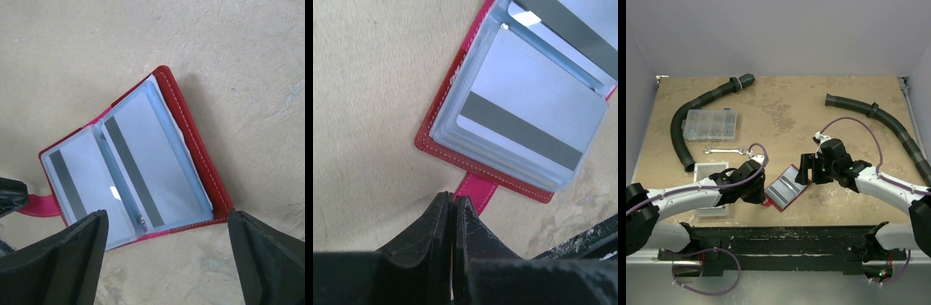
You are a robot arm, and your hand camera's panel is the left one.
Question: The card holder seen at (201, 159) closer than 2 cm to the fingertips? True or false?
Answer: False

